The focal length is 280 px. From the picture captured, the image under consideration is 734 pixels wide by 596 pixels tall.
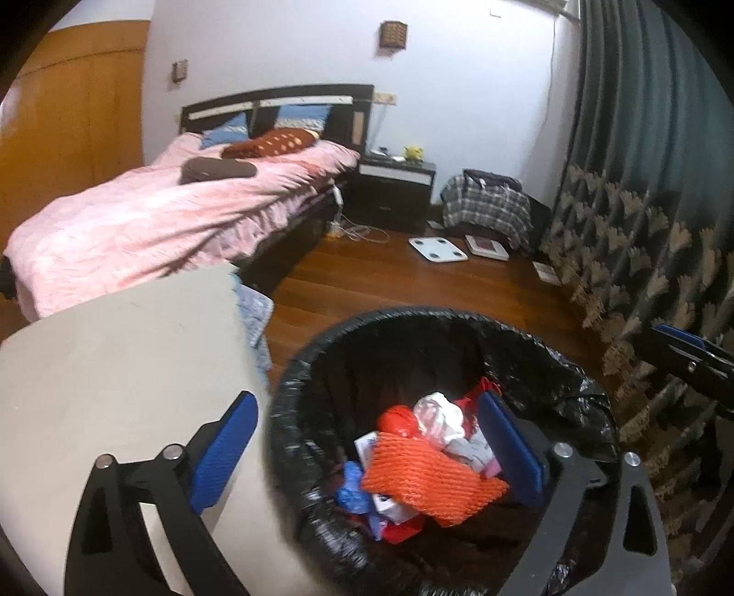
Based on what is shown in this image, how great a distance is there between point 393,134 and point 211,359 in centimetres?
204.3

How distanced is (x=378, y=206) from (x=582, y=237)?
1307 mm

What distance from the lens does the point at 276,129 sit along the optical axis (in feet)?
5.21

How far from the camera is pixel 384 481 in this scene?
239 millimetres

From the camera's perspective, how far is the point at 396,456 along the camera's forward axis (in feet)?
0.85

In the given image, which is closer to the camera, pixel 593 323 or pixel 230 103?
pixel 593 323

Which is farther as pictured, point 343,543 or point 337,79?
point 337,79

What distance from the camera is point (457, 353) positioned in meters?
0.36

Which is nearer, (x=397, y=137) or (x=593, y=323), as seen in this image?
(x=593, y=323)

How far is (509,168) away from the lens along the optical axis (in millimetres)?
1684

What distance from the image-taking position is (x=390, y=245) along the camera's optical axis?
5.471 ft

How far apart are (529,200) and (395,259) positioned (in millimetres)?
1136

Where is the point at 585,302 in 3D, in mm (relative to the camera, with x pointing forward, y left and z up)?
(1137, -1134, 50)

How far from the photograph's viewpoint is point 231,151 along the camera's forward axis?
1.28m

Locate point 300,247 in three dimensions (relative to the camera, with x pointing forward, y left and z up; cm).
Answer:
(135.2, 33.4, 32.5)

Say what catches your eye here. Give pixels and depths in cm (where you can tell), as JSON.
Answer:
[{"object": "black liner", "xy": [294, 381], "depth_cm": 22.2}, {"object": "white wad", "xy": [438, 413], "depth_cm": 31.5}, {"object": "orange foam net", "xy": [427, 477]}]

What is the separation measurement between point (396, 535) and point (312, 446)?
0.613 ft

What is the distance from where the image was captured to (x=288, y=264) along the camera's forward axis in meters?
1.27
